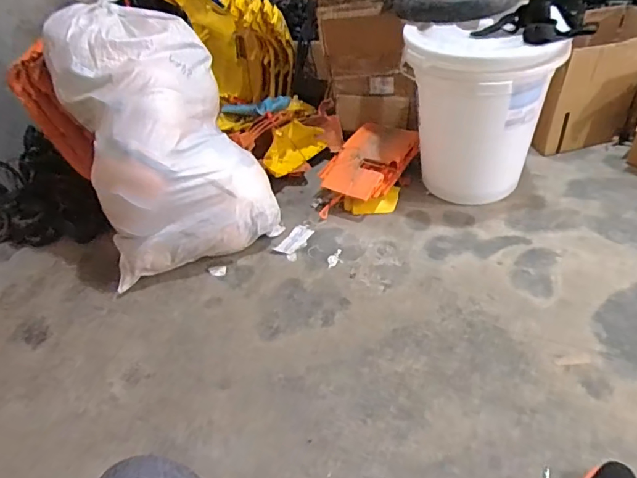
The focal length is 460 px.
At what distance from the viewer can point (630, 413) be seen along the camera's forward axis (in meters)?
0.99

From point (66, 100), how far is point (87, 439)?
81.5cm

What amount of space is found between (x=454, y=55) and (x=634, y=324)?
84.2 cm

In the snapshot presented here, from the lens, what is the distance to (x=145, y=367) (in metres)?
1.27

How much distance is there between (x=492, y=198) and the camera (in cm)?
155.3

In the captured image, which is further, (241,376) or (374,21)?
(374,21)

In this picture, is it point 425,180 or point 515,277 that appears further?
point 425,180

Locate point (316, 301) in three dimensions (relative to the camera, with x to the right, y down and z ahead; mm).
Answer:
(-4, 181, 1323)

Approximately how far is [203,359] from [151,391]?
15.2cm

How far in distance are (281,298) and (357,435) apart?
455 millimetres

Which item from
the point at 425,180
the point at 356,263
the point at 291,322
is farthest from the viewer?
the point at 425,180

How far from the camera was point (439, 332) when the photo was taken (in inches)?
47.17

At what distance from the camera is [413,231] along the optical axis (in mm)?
1491

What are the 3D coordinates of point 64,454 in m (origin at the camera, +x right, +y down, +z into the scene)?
(-0.611, 0.520, 1.120)

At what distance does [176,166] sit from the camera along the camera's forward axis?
1206mm

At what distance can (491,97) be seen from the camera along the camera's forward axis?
49.75 inches

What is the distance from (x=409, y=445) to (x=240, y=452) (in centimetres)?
38.1

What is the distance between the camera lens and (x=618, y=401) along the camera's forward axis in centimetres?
100.8

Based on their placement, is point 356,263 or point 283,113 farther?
point 283,113

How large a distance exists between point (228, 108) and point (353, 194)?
0.64 m

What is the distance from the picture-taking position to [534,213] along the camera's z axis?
58.71 inches

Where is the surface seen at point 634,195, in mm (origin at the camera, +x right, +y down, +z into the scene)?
(1052, -144, 1500)

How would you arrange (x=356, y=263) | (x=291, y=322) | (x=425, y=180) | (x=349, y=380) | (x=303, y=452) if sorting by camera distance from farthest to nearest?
(x=425, y=180)
(x=356, y=263)
(x=291, y=322)
(x=349, y=380)
(x=303, y=452)
